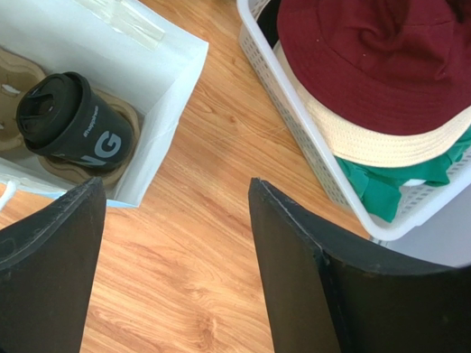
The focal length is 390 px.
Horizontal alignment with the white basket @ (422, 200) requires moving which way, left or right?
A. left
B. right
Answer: B.
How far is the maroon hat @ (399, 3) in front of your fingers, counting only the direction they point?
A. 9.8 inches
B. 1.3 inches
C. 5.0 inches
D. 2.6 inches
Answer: A.
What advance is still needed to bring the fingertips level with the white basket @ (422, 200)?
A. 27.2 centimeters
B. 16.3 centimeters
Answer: B.
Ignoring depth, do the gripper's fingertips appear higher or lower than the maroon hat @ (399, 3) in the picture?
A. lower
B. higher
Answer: A.
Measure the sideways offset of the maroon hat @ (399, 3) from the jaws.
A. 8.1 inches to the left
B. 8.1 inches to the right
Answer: B.
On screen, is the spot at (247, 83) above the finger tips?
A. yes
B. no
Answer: A.
